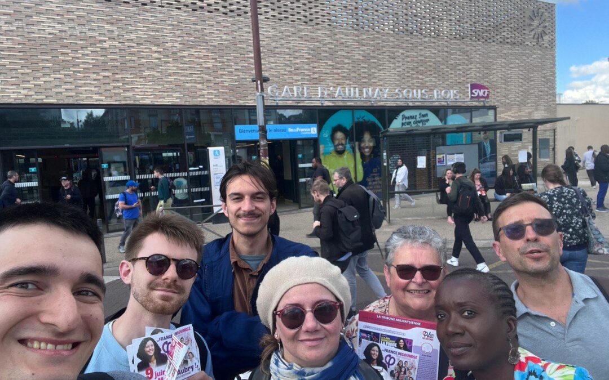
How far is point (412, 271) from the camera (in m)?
2.240
